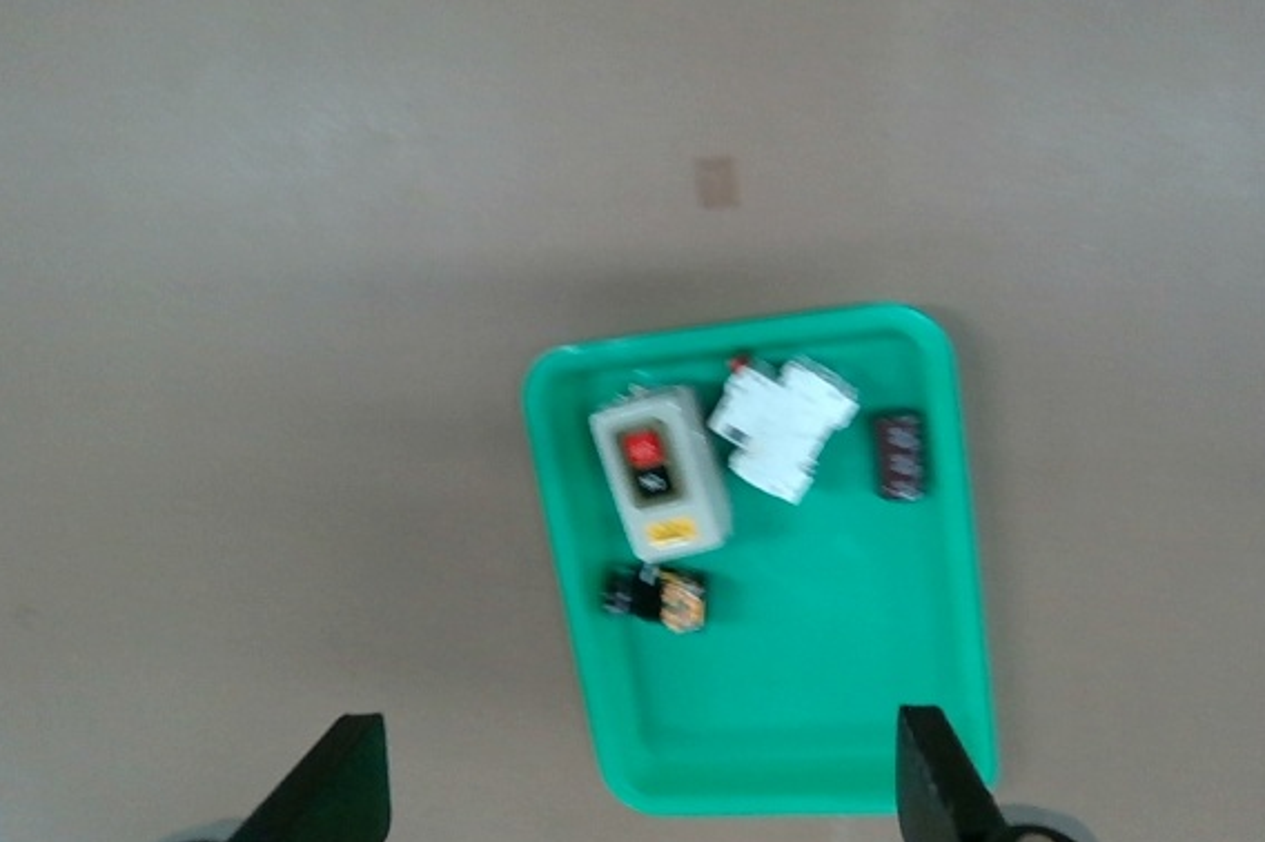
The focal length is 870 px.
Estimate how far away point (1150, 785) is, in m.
0.55
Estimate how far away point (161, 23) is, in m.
0.56
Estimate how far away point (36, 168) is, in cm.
61.1
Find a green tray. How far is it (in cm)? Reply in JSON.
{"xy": [845, 595], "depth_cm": 55.8}
